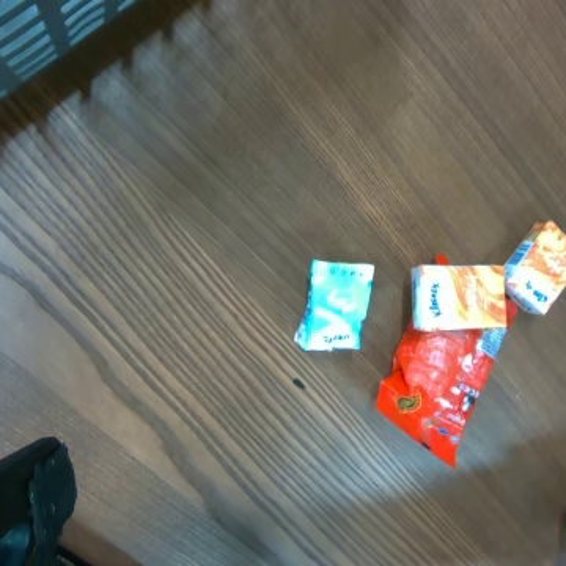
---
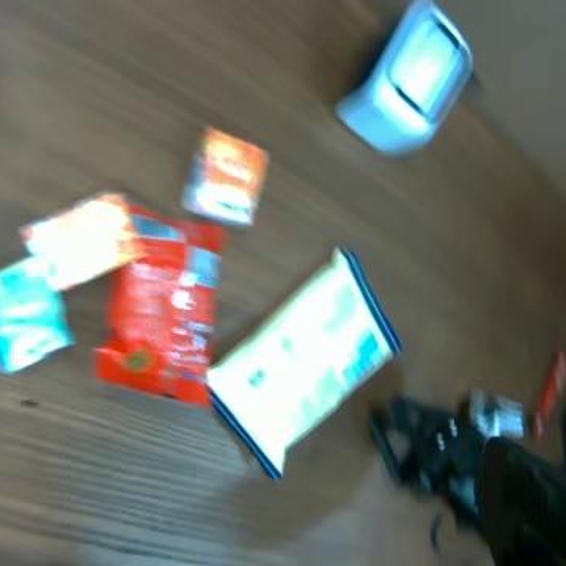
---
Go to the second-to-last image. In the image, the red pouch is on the right.
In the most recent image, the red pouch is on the left.
